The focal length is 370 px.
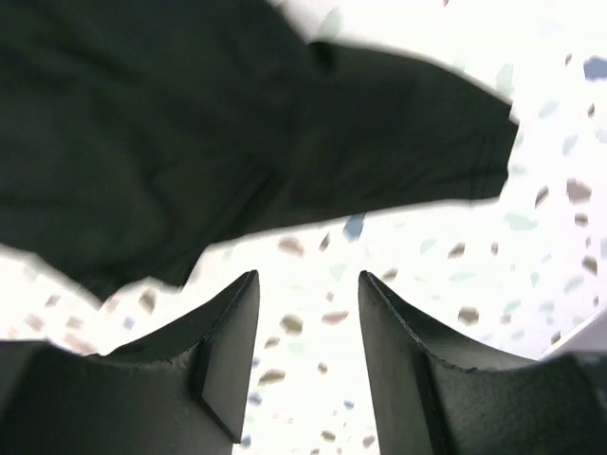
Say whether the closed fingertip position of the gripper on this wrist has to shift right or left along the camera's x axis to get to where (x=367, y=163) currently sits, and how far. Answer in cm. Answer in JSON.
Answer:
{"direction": "right", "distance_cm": 3.4}

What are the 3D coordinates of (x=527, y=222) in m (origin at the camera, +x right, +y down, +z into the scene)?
(0.142, -0.007, 0.242)

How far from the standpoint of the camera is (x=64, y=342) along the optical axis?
300 millimetres

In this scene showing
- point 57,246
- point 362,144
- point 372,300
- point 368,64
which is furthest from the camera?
point 57,246

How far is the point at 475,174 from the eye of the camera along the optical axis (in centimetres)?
21.8

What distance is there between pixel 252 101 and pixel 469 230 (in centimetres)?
15.9

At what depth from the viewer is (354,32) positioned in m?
0.183

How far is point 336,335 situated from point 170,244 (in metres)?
0.144

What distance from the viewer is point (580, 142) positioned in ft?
0.700

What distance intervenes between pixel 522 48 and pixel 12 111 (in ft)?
0.886

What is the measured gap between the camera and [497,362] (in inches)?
2.58

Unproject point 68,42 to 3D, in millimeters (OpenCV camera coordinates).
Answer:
(-119, -94, 181)

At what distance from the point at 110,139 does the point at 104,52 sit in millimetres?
47

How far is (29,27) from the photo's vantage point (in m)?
0.178

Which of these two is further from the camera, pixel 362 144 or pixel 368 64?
pixel 362 144

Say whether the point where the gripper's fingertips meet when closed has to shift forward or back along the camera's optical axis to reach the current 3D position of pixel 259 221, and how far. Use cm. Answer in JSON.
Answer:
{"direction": "forward", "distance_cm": 9.0}

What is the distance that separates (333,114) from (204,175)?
84mm

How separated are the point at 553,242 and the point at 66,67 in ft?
1.013

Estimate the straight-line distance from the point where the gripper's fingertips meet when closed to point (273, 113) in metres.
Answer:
0.092

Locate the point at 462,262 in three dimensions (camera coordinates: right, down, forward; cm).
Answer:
(10.5, 2.0, 25.9)

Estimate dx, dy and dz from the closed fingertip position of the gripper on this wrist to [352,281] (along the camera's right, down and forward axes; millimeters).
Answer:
(31, 16, 118)

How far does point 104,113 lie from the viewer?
201 mm

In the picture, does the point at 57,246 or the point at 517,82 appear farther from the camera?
the point at 57,246

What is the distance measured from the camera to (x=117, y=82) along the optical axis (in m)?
0.192

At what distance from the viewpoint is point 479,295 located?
0.276 meters

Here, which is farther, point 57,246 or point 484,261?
point 484,261

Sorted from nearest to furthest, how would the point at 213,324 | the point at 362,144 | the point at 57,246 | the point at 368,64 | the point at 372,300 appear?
the point at 213,324 < the point at 372,300 < the point at 368,64 < the point at 362,144 < the point at 57,246
